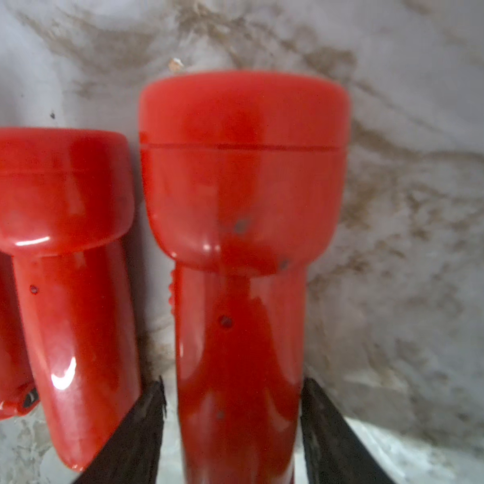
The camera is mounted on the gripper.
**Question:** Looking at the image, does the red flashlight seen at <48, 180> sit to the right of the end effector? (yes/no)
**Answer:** no

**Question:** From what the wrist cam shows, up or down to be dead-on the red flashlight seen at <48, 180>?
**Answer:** up

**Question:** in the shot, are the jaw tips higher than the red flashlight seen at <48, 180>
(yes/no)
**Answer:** no

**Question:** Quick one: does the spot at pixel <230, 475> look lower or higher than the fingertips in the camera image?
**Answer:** lower

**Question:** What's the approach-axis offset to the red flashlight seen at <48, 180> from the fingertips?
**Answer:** approximately 9 millimetres

